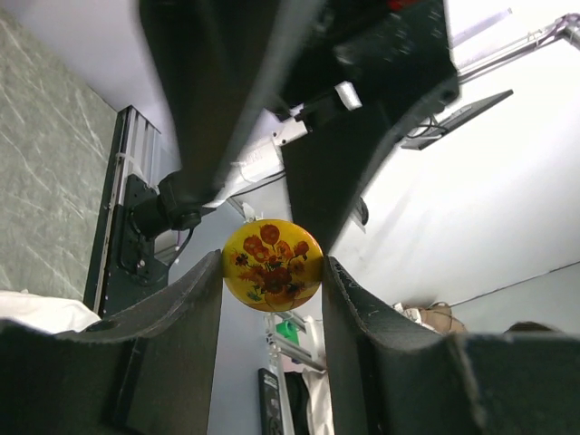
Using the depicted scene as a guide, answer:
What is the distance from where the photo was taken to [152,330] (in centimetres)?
7.1

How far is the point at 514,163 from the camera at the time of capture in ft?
4.103

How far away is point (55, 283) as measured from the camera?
1.423 feet

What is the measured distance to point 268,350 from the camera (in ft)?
2.972

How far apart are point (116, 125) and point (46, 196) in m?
0.264

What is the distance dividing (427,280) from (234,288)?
6.421 feet

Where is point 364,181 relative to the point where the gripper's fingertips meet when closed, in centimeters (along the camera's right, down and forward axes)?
(4.3, -3.6, 2.3)

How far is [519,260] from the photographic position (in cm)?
194.2

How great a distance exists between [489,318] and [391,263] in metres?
0.897

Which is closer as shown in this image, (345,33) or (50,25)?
(345,33)

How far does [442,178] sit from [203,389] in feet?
4.277

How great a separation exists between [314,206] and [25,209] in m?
0.427

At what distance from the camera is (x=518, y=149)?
3.924 feet

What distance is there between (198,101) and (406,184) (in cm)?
123.3

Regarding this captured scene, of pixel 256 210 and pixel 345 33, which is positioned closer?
pixel 345 33

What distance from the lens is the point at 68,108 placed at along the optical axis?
578 millimetres

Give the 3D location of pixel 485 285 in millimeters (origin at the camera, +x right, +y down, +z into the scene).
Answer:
(1195, 402, 2139)

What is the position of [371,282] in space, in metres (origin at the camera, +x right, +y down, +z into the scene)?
(0.417, 0.316, 1.796)

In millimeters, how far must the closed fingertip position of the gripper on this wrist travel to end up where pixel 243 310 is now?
757

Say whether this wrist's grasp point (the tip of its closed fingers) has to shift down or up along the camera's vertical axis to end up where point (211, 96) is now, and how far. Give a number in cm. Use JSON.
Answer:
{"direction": "up", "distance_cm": 5.5}

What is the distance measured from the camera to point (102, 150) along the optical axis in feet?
2.023

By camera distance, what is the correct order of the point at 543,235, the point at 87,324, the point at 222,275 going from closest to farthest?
the point at 222,275
the point at 87,324
the point at 543,235

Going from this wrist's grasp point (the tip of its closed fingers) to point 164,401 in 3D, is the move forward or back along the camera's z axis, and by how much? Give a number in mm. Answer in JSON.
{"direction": "back", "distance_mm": 73}

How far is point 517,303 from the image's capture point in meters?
2.061

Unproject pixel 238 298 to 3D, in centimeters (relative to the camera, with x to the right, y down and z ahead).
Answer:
(-2.1, 3.3, 14.7)

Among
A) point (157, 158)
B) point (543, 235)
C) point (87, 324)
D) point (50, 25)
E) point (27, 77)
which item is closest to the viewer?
point (87, 324)

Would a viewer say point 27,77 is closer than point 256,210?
Yes
